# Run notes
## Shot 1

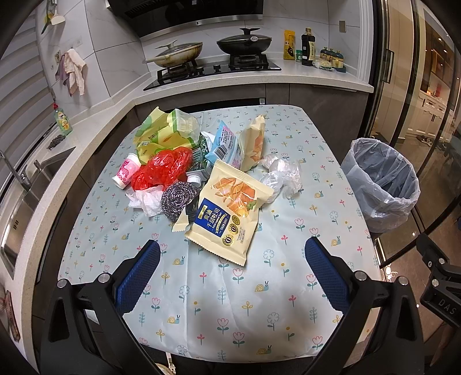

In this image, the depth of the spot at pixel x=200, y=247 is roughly 10.7 inches.
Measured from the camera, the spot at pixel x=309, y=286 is 8.1 inches away.
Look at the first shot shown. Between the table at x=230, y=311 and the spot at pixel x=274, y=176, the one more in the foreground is the table at x=230, y=311.
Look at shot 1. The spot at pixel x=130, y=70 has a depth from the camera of 33.6 inches.
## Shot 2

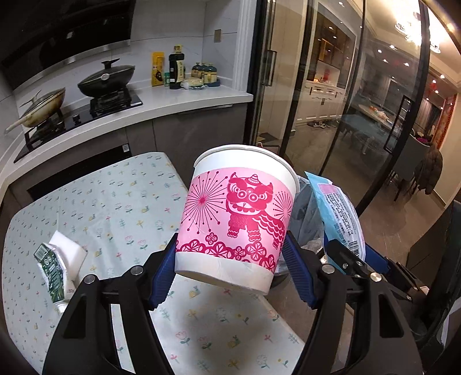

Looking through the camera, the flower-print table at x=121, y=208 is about 13.0 inches away.
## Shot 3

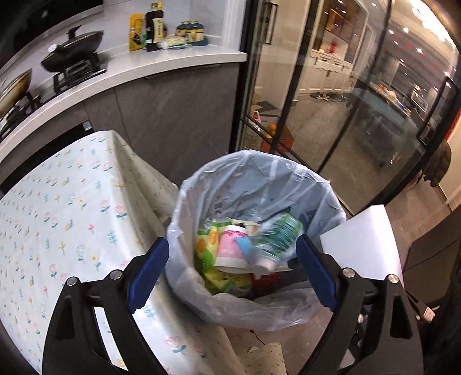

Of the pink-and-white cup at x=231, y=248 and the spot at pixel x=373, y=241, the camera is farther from the pink-and-white cup at x=231, y=248.
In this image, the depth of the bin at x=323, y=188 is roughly 10.1 inches.
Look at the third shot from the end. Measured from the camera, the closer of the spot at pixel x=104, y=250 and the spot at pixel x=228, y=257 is the spot at pixel x=228, y=257.
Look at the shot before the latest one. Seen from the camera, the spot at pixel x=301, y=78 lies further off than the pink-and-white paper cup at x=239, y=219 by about 21.3 inches.
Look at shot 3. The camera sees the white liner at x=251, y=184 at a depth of 12.8 inches.
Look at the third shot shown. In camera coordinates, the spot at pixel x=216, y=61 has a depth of 21.7 inches.
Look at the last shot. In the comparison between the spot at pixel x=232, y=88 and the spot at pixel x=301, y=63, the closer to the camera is the spot at pixel x=301, y=63.
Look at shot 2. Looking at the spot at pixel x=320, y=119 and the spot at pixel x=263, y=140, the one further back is the spot at pixel x=263, y=140.
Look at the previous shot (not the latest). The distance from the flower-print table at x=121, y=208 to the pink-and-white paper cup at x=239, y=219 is 13.5 inches.
